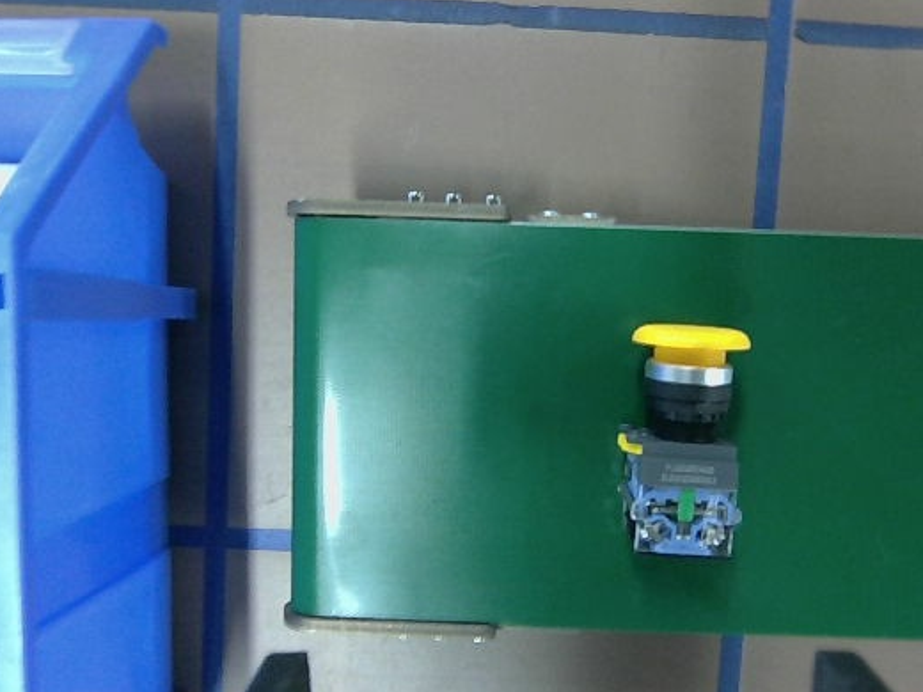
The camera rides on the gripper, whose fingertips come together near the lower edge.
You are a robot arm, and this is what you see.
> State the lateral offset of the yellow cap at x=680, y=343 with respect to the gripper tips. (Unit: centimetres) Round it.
5cm right
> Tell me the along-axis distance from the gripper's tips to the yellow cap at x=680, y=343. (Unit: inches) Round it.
6in
